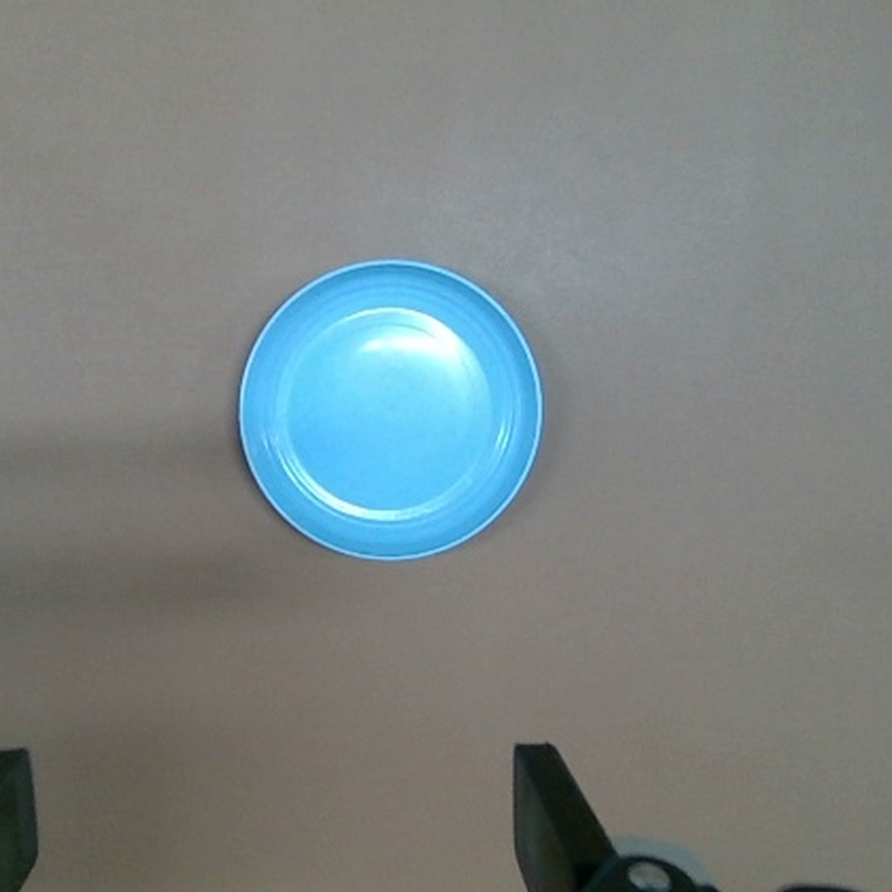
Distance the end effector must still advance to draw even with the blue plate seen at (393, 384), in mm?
396 millimeters along the approach axis.
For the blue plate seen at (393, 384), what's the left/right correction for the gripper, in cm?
Looks like 5.7 centimeters right.
